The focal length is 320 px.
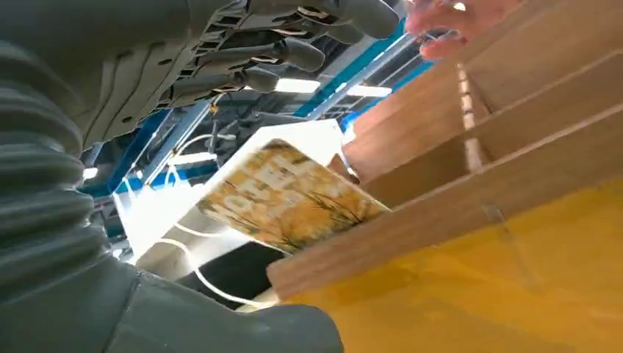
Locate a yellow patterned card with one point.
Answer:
(286, 194)

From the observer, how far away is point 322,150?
21.57 inches
